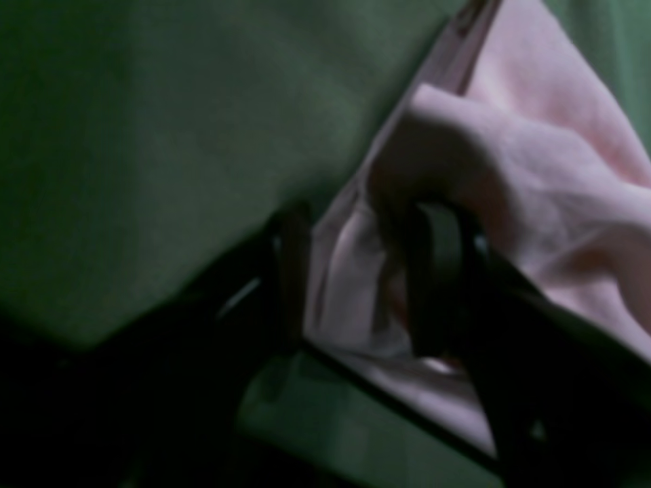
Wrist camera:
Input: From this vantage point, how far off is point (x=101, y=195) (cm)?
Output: 10.2
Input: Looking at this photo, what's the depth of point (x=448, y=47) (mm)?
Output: 129
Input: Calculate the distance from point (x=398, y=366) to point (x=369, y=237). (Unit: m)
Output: 0.042
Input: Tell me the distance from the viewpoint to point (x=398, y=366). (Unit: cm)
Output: 11.4
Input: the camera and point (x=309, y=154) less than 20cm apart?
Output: yep
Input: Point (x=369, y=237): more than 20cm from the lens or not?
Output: nope
